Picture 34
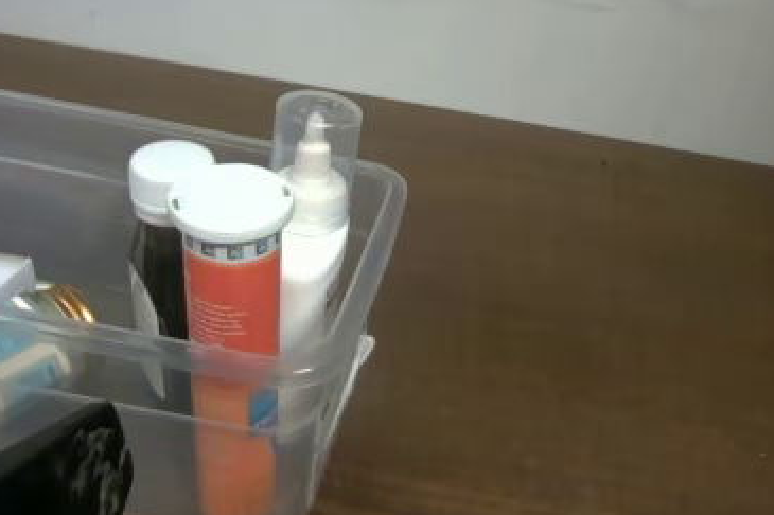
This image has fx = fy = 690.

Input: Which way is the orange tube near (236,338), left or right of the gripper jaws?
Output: left
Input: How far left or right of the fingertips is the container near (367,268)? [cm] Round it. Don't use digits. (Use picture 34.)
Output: left: three centimetres
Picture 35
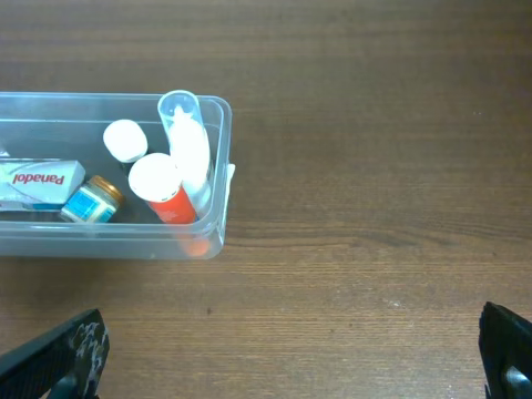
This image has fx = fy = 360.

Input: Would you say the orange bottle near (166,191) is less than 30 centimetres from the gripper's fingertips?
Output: yes
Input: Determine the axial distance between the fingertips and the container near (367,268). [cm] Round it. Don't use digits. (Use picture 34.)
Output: fourteen centimetres
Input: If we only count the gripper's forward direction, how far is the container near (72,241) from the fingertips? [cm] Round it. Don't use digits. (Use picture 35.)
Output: nineteen centimetres
